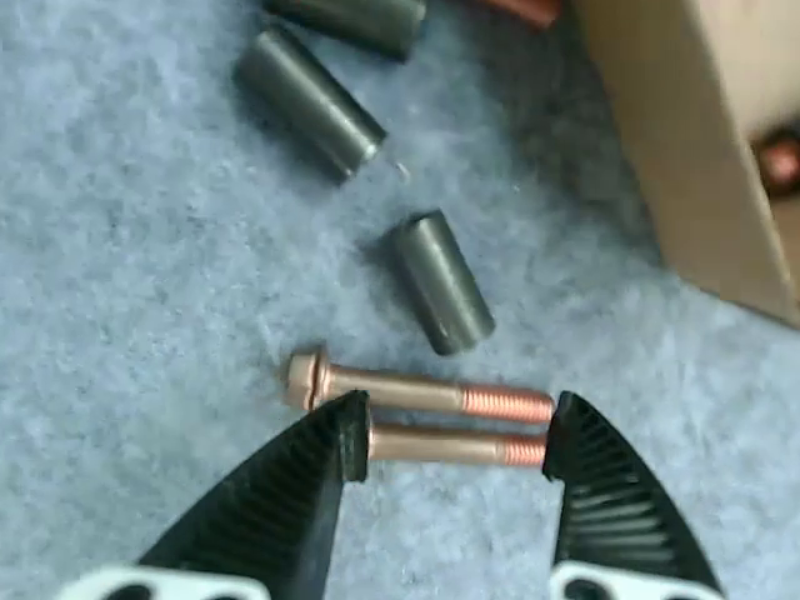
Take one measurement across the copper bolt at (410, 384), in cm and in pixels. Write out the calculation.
Actual span ≈ 7.1 cm
Edges: (287, 377), (539, 392)
Span in pixels = sqrt((539 - 287)^2 + (392 - 377)^2) = 252 px
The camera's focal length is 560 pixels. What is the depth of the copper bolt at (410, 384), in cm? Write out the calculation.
Depth = focal length * actual span / span in pixels = 560 * 7.1 / 252 = 15.8 cm
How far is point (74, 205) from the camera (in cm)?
14.3
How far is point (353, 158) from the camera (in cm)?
13.2
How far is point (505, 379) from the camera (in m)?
0.163
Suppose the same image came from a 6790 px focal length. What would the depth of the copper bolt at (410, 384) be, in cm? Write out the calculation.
Depth = focal length * actual span / span in pixels = 6790 * 7.1 / 252 = 191.3 cm
